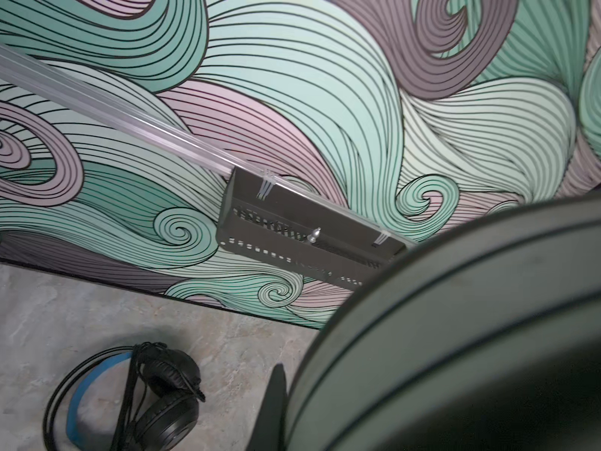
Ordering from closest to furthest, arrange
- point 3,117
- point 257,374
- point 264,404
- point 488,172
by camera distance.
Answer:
point 264,404, point 3,117, point 488,172, point 257,374

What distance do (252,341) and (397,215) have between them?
46.4cm

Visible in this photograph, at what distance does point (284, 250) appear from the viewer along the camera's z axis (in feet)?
1.240

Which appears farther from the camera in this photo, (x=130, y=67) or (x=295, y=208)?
(x=295, y=208)

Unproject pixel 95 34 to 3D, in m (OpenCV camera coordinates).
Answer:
(-0.265, -0.231, 0.320)

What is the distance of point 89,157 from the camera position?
0.414m

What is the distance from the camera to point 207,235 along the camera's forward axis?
1.804 feet

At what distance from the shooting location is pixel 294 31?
0.351m

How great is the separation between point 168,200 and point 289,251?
0.904 ft

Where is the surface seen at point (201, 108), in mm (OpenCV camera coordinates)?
(-156, -170, 392)

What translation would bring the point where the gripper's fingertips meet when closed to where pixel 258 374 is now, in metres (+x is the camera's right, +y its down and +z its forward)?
(-0.097, 0.285, 0.510)

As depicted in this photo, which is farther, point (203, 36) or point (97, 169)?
point (97, 169)

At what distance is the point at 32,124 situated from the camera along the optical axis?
14.60 inches

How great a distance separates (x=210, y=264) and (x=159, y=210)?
0.565ft

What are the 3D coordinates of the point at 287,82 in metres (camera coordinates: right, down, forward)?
(-0.021, -0.203, 0.388)

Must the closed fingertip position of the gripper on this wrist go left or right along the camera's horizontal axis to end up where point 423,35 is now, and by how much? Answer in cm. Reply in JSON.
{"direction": "right", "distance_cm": 18.1}

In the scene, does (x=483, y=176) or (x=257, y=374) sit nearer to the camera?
(x=483, y=176)

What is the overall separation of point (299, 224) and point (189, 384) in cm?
33.2

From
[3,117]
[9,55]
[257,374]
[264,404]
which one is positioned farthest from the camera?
[257,374]

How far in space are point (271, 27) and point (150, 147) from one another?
0.260 metres

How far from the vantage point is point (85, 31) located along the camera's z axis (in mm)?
316

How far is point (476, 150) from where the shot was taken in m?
0.500

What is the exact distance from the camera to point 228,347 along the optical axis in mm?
606

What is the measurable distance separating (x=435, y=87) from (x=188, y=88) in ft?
1.268

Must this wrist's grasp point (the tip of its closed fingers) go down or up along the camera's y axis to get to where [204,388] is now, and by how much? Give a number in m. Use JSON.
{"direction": "down", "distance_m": 0.270}

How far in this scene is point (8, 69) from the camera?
1.018 feet

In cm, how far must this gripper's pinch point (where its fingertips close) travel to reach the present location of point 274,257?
29.4
